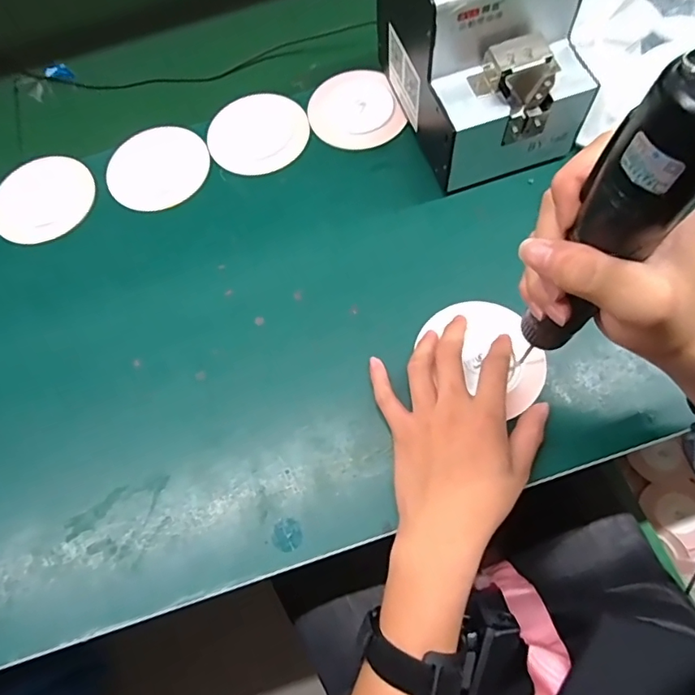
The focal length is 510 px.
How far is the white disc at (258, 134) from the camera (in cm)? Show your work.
Opposite edges: (206, 134), (309, 134)
Physical size ≈ 10.3 cm
Apparent size = 309 - 206 = 103 px
Distance = focal length * physical size / apparent size = 510 * 10.3 / 103 = 51.0 cm
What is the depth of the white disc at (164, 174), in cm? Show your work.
Opposite edges: (106, 169), (209, 169)
Physical size ≈ 10.3 cm
Apparent size = 209 - 106 = 103 px
Distance = focal length * physical size / apparent size = 510 * 10.3 / 103 = 51.0 cm
